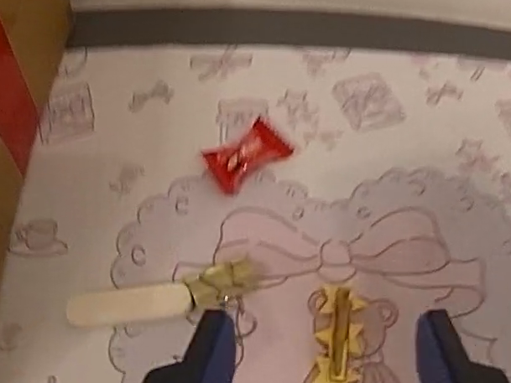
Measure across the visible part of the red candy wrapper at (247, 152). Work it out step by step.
Physical span ≈ 4.3 cm
Opposite edges: (214, 175), (277, 133)
Apparent span = √((277 − 214)² + (175 − 133)²) = 76 px
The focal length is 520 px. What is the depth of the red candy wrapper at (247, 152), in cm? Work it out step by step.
Distance from the camera = focal length × physical span / apparent span = 520 × 4.3 / 76 = 29.4 cm
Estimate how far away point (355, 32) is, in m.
0.36
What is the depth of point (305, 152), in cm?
30.0
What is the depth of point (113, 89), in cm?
30.7
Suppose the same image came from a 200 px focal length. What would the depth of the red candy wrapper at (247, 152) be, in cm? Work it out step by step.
Distance from the camera = focal length × physical span / apparent span = 200 × 4.3 / 76 = 11.3 cm
